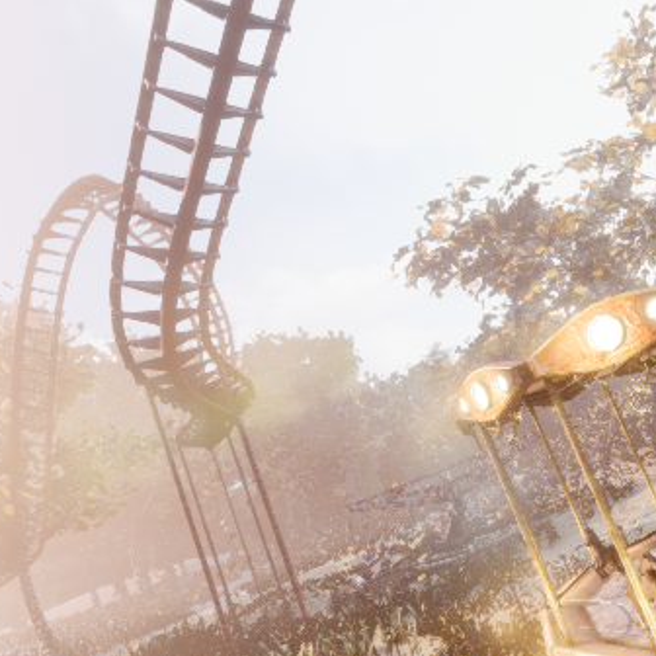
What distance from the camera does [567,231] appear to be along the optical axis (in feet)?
174

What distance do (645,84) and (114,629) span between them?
213 feet

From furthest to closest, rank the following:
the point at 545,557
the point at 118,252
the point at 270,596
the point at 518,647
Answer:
the point at 270,596 → the point at 545,557 → the point at 118,252 → the point at 518,647

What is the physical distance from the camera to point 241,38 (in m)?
11.8

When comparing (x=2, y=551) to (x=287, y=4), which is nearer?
(x=287, y=4)

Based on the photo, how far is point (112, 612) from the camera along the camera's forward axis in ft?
203

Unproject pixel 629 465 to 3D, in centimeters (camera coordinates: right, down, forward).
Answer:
(1990, 911, 3832)

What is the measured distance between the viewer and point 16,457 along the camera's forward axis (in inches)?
1208

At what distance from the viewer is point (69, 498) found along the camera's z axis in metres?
34.6

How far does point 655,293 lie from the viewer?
584 cm

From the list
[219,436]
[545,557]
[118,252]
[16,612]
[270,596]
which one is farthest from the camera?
[16,612]

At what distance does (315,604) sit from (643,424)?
31764 mm

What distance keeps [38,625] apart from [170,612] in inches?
771

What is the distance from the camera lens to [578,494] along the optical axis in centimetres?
2962

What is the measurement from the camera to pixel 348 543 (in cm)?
5206

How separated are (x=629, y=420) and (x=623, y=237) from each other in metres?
15.8

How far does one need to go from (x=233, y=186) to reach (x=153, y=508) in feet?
231

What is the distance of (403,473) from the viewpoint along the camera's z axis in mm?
70492

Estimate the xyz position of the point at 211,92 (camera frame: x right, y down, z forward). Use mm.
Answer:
(-2076, -4353, 12488)

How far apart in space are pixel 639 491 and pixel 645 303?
2377 cm

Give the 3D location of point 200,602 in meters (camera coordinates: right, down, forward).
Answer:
(-11.32, 25.12, 57.03)

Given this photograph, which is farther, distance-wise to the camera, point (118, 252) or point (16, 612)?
point (16, 612)
